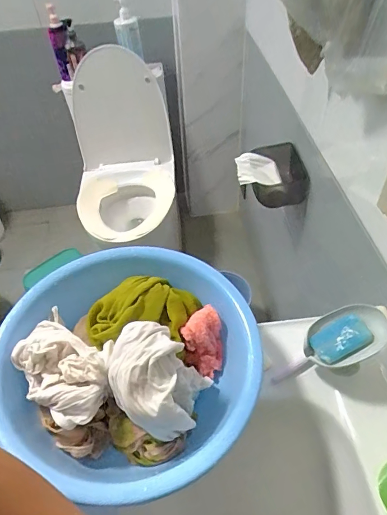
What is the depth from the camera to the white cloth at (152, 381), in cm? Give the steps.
Edges: (117, 337), (195, 425)
Real span parallel to the image plane ~ 14.8 cm
Span in pixels = sqrt((195 - 117)**2 + (425 - 337)**2) = 118 px
Focal length ~ 400 px
Depth = focal length * real span / span in pixels = 400 * 14.8 / 118 = 50.2 cm
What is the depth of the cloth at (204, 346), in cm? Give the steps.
Edges: (207, 304), (212, 379)
Real span parallel to the image plane ~ 11.0 cm
Span in pixels = sqrt((212 - 207)**2 + (379 - 304)**2) = 75 px
Depth = focal length * real span / span in pixels = 400 * 11.0 / 75 = 58.7 cm
